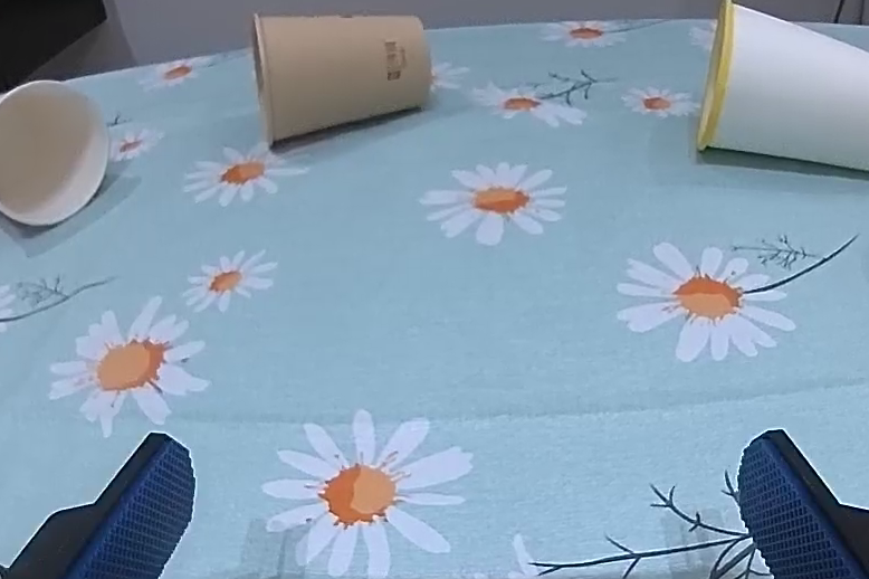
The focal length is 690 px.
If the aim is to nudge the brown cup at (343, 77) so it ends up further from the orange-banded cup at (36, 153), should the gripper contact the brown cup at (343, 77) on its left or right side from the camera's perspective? Left.
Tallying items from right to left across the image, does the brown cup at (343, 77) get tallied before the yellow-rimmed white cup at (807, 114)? No.
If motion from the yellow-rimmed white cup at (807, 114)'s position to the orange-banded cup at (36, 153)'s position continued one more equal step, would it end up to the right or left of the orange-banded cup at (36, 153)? Left.
